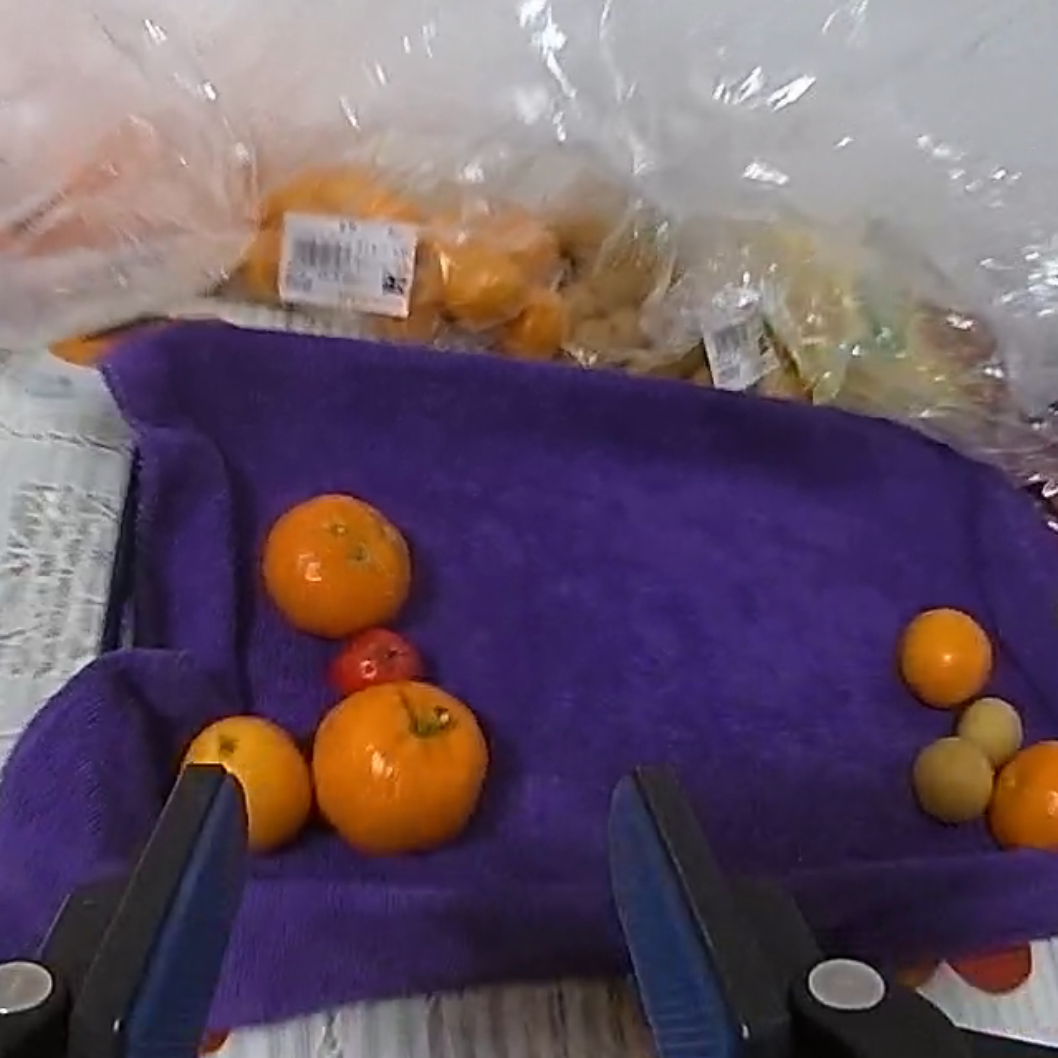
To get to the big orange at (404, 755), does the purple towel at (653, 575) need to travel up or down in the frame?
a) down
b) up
a
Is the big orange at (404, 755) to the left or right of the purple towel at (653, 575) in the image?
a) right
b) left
b
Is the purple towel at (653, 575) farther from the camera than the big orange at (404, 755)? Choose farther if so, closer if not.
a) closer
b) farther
b
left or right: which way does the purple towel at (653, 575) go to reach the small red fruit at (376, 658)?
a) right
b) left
b
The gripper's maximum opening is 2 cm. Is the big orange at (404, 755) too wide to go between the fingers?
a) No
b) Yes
b
